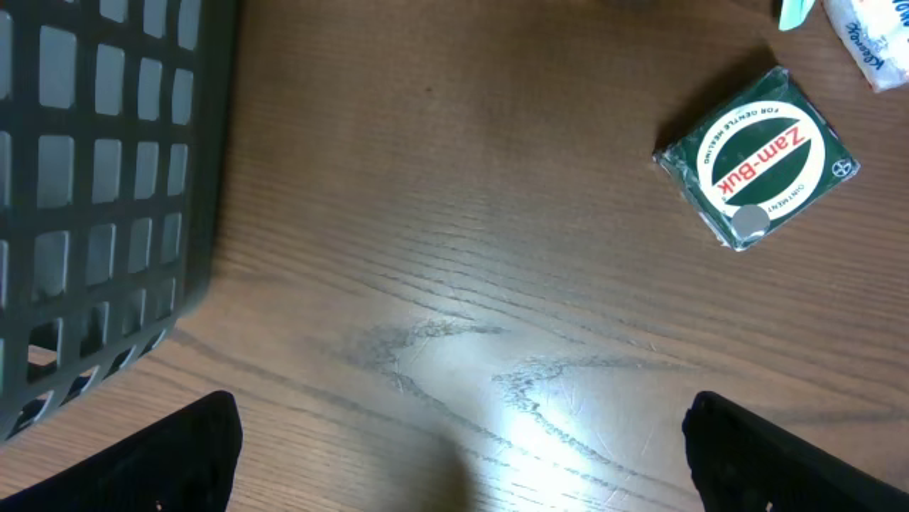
| the small green Zam-Buk box at pixel (761,158) in-plane TCP correction | right 14.3 cm / up 2.0 cm |
| fingertips → the white packet at pixel (875,43) | 24.5 cm |
| end effector to the small green Zam-Buk box at pixel (761,158) axial | 14.2 cm |
